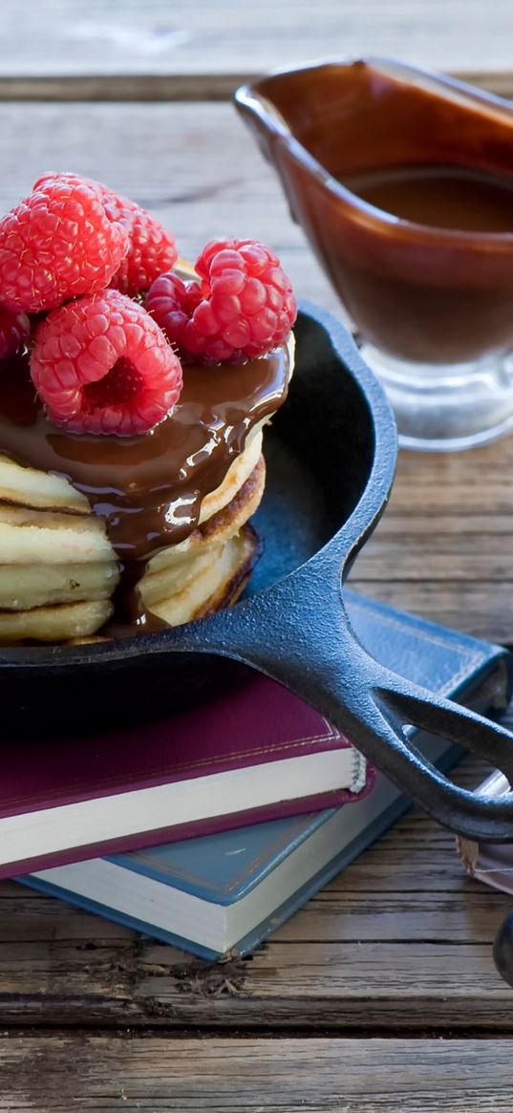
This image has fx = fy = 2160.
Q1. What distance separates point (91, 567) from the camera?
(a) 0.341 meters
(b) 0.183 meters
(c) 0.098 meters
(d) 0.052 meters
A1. a

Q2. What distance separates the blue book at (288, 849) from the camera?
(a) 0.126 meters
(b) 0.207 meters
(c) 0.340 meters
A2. c

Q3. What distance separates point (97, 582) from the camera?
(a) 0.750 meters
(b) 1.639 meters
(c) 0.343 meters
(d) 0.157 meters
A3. c

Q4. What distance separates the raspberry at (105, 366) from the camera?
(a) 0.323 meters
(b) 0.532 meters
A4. a

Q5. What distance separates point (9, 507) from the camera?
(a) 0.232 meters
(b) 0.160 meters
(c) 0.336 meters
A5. c

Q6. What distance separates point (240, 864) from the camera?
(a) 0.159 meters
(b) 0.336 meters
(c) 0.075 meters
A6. b

